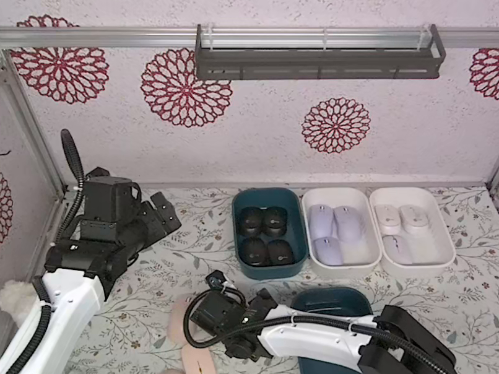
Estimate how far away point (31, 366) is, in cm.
45.5
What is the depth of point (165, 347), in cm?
94.9
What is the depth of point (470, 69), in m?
1.03
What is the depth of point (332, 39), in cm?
94.2
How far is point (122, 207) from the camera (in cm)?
62.7
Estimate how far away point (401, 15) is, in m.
0.93
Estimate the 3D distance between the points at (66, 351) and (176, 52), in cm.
70.9
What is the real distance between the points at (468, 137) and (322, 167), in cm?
37.2
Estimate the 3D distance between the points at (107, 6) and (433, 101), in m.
0.75
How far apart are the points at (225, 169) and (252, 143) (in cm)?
11.3
